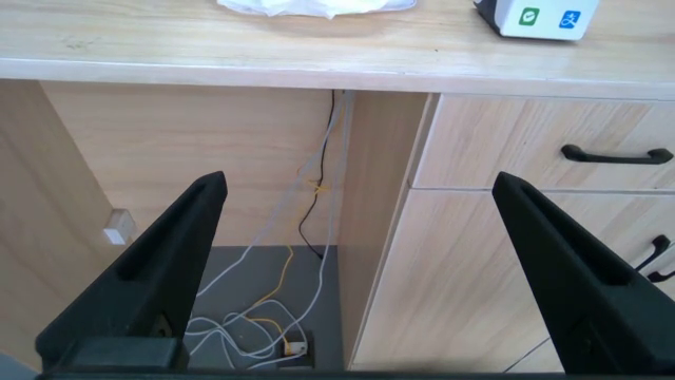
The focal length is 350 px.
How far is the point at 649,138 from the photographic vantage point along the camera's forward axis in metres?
0.407

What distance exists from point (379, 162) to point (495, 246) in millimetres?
220

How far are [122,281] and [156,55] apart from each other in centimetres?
30.8

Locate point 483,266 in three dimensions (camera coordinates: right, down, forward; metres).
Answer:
(0.246, 0.109, 0.551)

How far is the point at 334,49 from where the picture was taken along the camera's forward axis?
339 mm

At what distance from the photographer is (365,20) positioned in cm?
38.1

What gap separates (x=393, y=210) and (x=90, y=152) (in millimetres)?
877

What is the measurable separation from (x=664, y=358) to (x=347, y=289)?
2.954 feet

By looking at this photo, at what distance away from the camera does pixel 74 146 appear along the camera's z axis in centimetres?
89.6

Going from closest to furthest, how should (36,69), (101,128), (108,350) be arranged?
(108,350), (36,69), (101,128)

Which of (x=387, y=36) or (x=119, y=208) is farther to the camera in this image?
(x=119, y=208)

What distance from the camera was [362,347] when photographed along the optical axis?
76.6 cm

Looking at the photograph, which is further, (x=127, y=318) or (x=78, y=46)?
(x=78, y=46)

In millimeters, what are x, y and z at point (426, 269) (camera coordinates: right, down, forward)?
(152, 113, 547)

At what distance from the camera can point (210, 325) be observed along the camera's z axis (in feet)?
3.515

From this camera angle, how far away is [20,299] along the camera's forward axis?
2.469ft

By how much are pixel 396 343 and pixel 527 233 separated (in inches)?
28.37

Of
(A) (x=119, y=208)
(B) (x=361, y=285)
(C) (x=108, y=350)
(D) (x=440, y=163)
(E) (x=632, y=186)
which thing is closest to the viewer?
(C) (x=108, y=350)

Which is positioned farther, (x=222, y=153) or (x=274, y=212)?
(x=274, y=212)

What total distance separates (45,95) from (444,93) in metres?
0.918

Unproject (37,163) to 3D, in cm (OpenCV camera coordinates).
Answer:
(-66.7, -8.2, 78.2)

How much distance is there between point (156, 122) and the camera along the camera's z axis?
871 millimetres

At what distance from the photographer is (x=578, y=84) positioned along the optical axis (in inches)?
13.46
